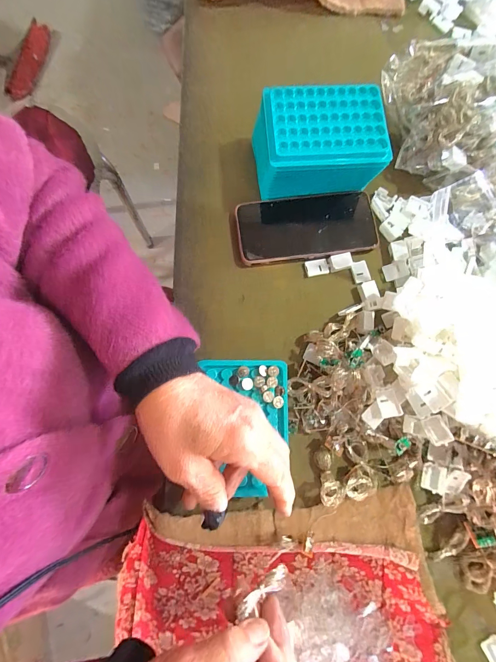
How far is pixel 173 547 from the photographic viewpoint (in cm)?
30.2

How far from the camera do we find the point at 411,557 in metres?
0.303

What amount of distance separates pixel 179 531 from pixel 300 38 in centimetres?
65.2

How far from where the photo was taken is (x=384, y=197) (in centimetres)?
38.7

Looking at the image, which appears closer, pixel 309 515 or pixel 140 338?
pixel 140 338

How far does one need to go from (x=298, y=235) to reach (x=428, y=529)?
0.399 m

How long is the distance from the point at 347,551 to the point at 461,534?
11.9 cm

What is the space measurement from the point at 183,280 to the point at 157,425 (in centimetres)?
19.9

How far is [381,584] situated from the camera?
1.008 ft

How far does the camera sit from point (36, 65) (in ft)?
3.956

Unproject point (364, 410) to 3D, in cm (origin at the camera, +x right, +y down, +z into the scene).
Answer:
(11.7, 8.0, 30.9)

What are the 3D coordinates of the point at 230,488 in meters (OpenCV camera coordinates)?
(-0.015, 0.132, 0.259)

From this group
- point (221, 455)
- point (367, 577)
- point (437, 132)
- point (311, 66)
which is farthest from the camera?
point (311, 66)

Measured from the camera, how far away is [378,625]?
0.986 ft

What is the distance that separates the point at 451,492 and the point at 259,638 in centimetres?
23.3

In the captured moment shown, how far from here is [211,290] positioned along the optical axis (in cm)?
36.7

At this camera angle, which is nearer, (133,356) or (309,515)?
(133,356)

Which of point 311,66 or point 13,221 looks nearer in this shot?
point 13,221

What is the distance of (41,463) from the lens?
21.9cm

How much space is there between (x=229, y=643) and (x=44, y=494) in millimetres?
168

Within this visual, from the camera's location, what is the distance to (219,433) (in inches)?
8.03

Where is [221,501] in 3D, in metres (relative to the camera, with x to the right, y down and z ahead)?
(-0.019, 0.127, 0.229)

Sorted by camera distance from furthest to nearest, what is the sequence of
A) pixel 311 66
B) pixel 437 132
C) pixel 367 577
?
pixel 311 66 → pixel 437 132 → pixel 367 577
